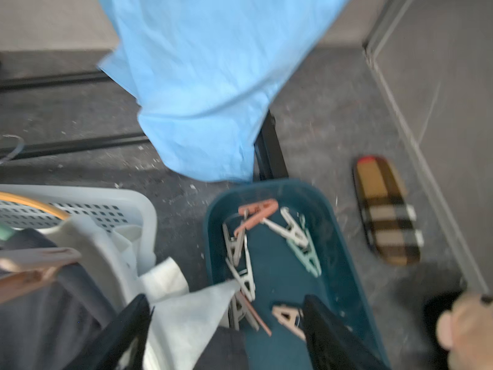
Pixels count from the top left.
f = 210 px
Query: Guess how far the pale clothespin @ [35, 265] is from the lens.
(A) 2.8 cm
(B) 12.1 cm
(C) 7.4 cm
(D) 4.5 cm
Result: (B) 12.1 cm
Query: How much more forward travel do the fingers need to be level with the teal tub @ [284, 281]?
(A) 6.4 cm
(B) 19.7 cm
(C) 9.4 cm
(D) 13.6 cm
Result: (D) 13.6 cm
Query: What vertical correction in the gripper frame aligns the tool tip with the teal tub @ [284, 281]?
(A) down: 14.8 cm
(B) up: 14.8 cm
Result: (A) down: 14.8 cm
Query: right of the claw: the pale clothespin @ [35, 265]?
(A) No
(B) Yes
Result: (A) No
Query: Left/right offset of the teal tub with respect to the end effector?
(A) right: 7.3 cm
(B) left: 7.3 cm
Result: (A) right: 7.3 cm
